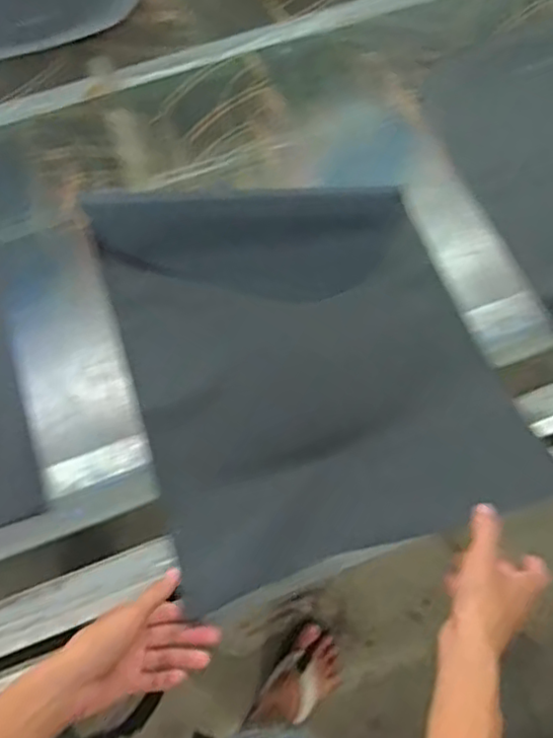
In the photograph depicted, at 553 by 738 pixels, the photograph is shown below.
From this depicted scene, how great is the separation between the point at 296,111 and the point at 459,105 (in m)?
0.239

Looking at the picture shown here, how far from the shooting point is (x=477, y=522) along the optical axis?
614mm

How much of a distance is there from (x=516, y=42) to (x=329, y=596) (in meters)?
1.106

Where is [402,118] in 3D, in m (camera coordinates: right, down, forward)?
(0.183, -0.365, 0.904)

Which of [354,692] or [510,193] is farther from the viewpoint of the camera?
[354,692]

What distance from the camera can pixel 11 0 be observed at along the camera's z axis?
949 millimetres

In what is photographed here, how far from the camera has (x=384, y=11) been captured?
94.6cm

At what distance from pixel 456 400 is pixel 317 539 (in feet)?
0.747

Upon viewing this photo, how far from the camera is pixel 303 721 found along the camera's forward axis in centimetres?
129.4

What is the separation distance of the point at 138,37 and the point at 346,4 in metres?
0.335

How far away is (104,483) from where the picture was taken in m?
0.744

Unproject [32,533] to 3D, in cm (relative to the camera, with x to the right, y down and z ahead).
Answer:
(-27.0, 17.9, 72.0)

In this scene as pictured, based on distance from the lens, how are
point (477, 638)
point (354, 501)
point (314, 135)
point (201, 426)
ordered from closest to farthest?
point (477, 638) → point (354, 501) → point (201, 426) → point (314, 135)

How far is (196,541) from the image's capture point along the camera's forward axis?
2.267ft

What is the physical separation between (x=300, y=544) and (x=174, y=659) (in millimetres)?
157

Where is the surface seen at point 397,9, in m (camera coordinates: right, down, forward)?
(0.190, -0.560, 0.948)

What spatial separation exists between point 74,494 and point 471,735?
1.482 ft

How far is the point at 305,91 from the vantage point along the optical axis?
90.7 cm

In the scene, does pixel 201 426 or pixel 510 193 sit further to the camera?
pixel 510 193

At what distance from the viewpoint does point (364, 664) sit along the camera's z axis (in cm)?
140.3

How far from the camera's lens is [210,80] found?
0.911m

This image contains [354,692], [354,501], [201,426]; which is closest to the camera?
[354,501]

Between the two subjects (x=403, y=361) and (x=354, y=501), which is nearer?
(x=354, y=501)
